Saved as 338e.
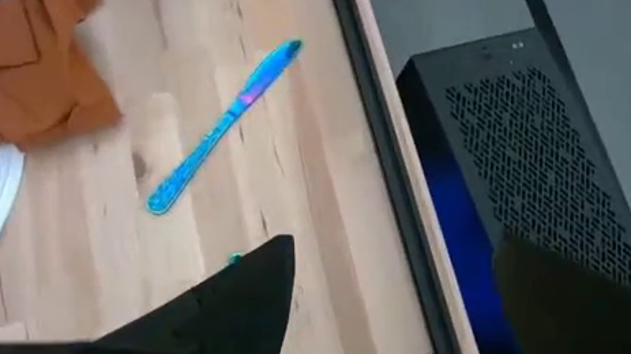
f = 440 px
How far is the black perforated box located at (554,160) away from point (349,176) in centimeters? Roughly 38.4 cm in a straight line.
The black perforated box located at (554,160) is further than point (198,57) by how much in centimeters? It's 18.7 cm farther away.
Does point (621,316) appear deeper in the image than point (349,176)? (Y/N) N.
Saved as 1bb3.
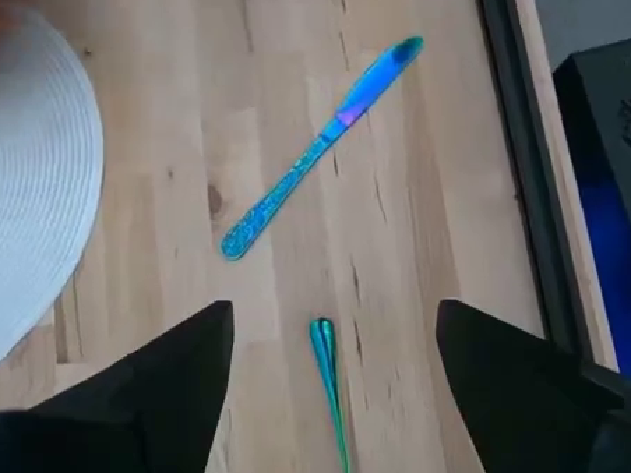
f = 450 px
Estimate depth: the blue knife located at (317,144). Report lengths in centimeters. The camera is 34.5 cm from the blue knife located at (317,144).
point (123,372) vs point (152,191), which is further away Point (152,191) lies farther out.
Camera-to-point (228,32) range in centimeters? Its depth is about 36.4 cm.
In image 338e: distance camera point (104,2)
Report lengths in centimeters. Close to 45.3 cm.
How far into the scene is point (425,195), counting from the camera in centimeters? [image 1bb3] 33.6 cm from the camera.
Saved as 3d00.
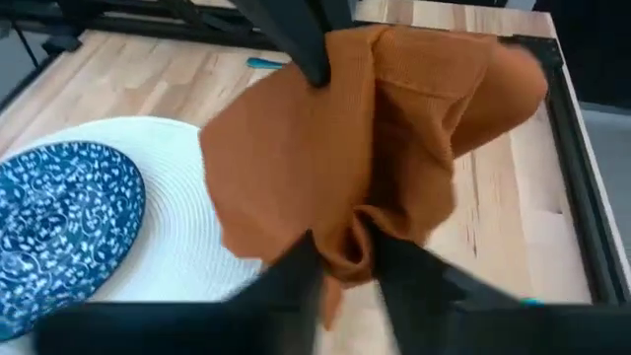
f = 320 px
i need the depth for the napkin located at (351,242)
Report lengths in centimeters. Around 9.8 cm.
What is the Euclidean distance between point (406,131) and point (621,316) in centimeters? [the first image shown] About 40.5 cm, straight-line.
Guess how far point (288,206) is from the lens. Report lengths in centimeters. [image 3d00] About 12.1 cm.
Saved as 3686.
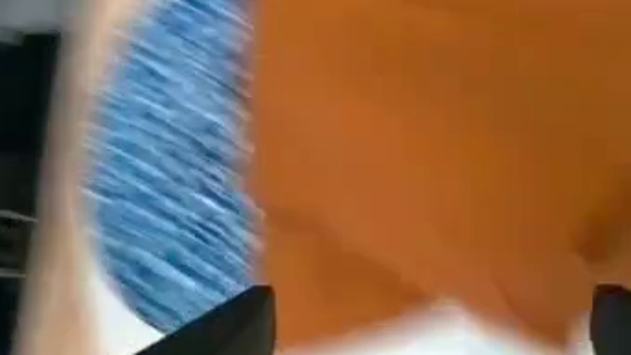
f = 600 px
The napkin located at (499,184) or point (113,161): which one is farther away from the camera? I'd go with point (113,161).
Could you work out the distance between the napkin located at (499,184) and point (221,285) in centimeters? I get 16.1 cm.
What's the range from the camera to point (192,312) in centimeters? Looks like 32.6 cm.
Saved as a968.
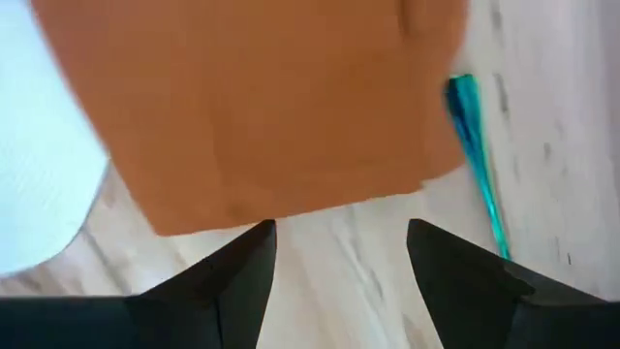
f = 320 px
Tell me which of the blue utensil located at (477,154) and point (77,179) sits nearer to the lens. The blue utensil located at (477,154) is nearer the lens.
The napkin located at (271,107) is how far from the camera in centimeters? 18.3 cm from the camera.
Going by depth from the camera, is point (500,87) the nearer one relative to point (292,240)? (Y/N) Y.
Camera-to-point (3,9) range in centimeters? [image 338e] The camera is 42.3 cm from point (3,9).
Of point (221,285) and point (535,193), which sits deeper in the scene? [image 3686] Point (221,285) is farther.
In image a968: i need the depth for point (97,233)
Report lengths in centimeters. The depth is 23.1 cm.
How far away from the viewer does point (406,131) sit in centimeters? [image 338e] Approximately 45.7 cm.
